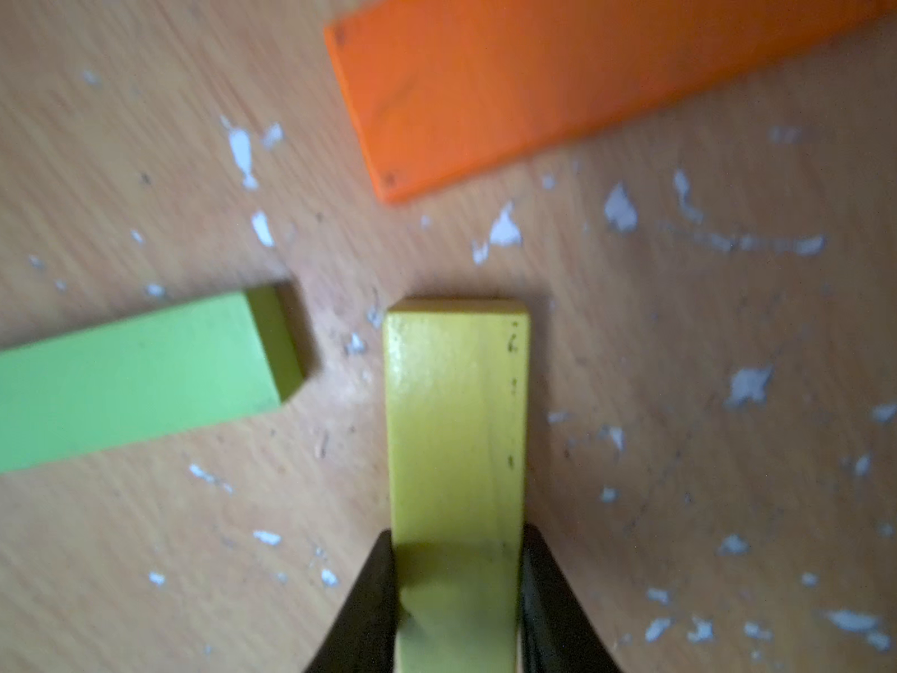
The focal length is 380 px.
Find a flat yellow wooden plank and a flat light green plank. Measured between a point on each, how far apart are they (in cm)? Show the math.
Flat yellow wooden plank: at (454, 409), depth ≈ 7.7 cm
Flat light green plank: at (108, 379), depth ≈ 8.1 cm
Difference across the image ≈ 7.5 cm
Depth difference = 8.1 − 7.7 = 0.4 cm
Straight-line distance = √(difference across the image² + depth difference²) = √(7.5² + 0.4²) = 7.5 cm
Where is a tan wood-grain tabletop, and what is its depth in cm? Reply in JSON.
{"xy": [778, 465], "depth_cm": 9.3}
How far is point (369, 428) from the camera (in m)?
0.094
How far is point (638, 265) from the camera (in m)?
0.084
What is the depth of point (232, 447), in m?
0.097
